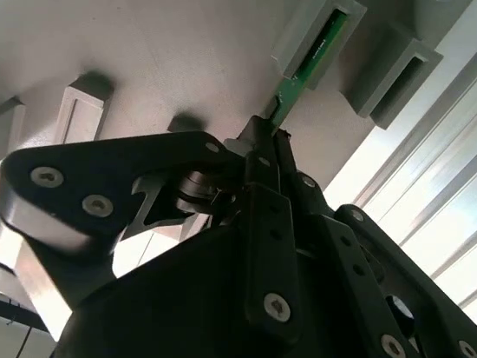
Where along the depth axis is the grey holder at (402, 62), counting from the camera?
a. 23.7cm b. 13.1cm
b. 13.1cm
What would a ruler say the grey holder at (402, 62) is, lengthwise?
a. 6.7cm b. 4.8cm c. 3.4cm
c. 3.4cm
